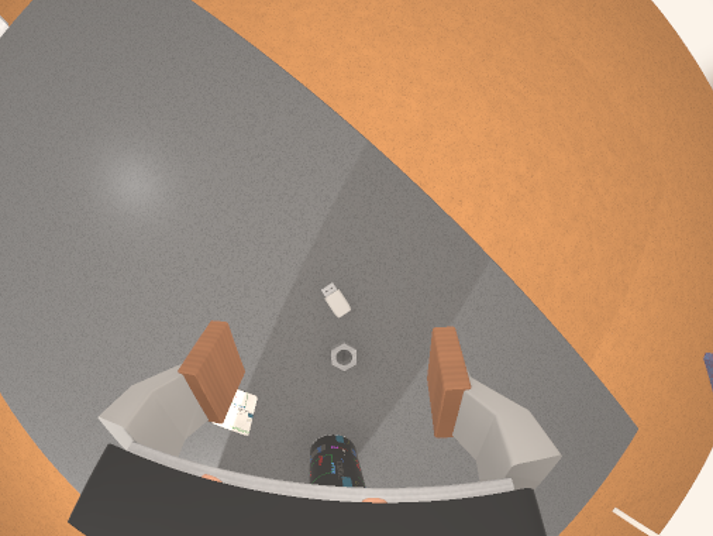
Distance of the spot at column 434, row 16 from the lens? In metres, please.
Approximately 1.101 m

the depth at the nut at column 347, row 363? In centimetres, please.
Approximately 31.9 cm

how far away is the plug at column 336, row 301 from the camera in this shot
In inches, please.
Approximately 12.5 in

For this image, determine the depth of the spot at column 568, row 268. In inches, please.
Approximately 45.6 in

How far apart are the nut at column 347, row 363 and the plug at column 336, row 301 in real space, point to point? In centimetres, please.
Approximately 6.6 cm

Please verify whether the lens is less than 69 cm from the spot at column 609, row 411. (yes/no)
Yes

